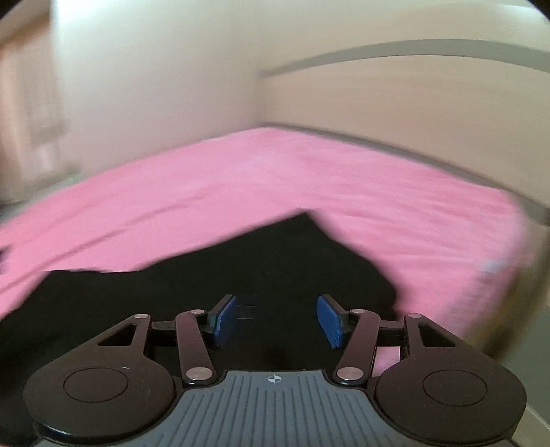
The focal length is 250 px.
less depth (point (x=311, y=65) vs point (x=121, y=106)) = point (x=311, y=65)
closer: point (x=143, y=50) or point (x=455, y=79) = point (x=455, y=79)
point (x=149, y=123) observed depth (cm) = 126.8
depth reading for point (x=148, y=321) (cm) = 8.4
